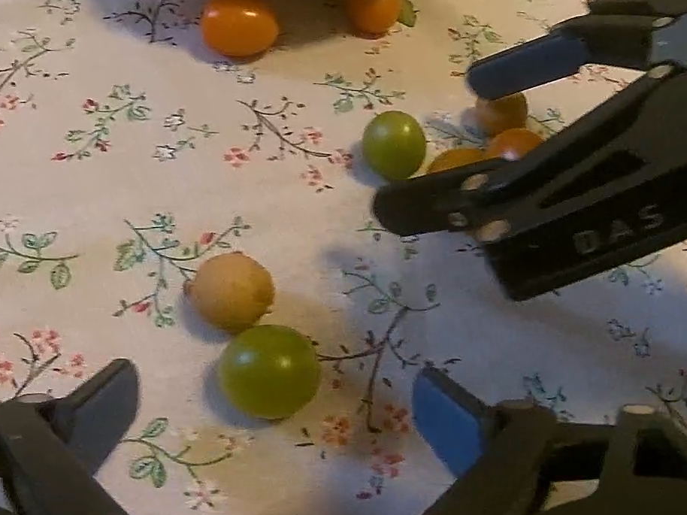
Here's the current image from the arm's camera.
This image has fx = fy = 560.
gripper opening for the green fruit at [268, 368]: 28 mm
range to the green fruit at [268, 368]: 154 mm
